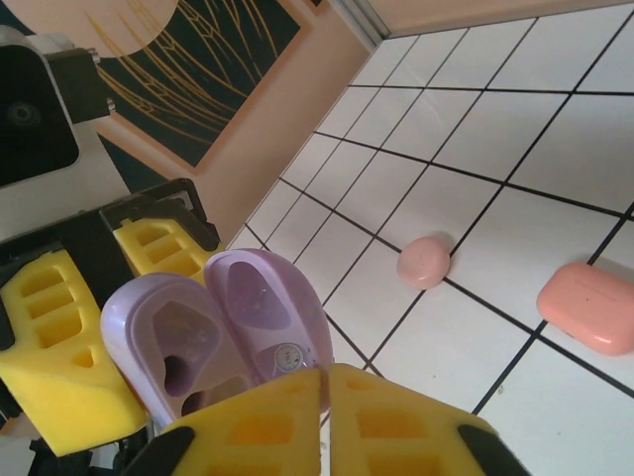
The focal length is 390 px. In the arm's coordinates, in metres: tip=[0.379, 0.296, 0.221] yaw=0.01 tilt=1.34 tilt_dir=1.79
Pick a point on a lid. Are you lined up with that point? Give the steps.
Lid: pixel (263, 297)
Spot straight below the gripper: (325, 386)
Gap right in the image ~ 0.000 m
Gap up in the image ~ 0.014 m
Image right, in the arm's axes = (cos(yaw), sin(yaw)) = (cos(0.01), sin(0.01)) = (1.000, 0.010)
Image up, in the arm's axes = (-sin(yaw), cos(yaw)) = (-0.010, 1.000)
Move = gap right * image right + gap up * image up = 0.000 * (1.000, 0.010) + 0.014 * (-0.010, 1.000) = (0.000, 0.014) m
Goal = tip + move = (0.379, 0.296) + (0.000, 0.014) = (0.379, 0.310) m
Distance to move = sqrt(0.000**2 + 0.014**2) = 0.014 m
Lined up (within 0.02 m)? 0.014 < 0.02, so yes
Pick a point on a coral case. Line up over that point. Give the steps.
Coral case: pixel (586, 307)
Spot straight below the gripper: (325, 386)
Gap right in the image ~ 0.052 m
Gap up in the image ~ 0.096 m
Image right, in the arm's axes = (cos(yaw), sin(yaw)) = (cos(0.01), sin(0.01)) = (1.000, 0.010)
Image up, in the arm's axes = (-sin(yaw), cos(yaw)) = (-0.010, 1.000)
Move = gap right * image right + gap up * image up = 0.052 * (1.000, 0.010) + 0.096 * (-0.010, 1.000) = (0.051, 0.097) m
Goal = tip + move = (0.379, 0.296) + (0.051, 0.097) = (0.430, 0.393) m
Distance to move = sqrt(0.051**2 + 0.097**2) = 0.110 m
Lined up before moving (within 0.02 m)? 0.110 >= 0.02, so no
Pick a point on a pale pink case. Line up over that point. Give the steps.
Pale pink case: pixel (424, 263)
Spot straight below the gripper: (325, 386)
Gap right in the image ~ -0.038 m, ignoring height (the point only appears right of the landing spot because of the viewpoint)
Gap up in the image ~ 0.187 m
Image right, in the arm's axes = (cos(yaw), sin(yaw)) = (cos(0.01), sin(0.01)) = (1.000, 0.010)
Image up, in the arm's axes = (-sin(yaw), cos(yaw)) = (-0.010, 1.000)
Move = gap right * image right + gap up * image up = -0.038 * (1.000, 0.010) + 0.187 * (-0.010, 1.000) = (-0.040, 0.187) m
Goal = tip + move = (0.379, 0.296) + (-0.040, 0.187) = (0.339, 0.483) m
Distance to move = sqrt((-0.040)**2 + 0.187**2) = 0.191 m
Lined up before moving (within 0.02 m)? 0.191 >= 0.02, so no
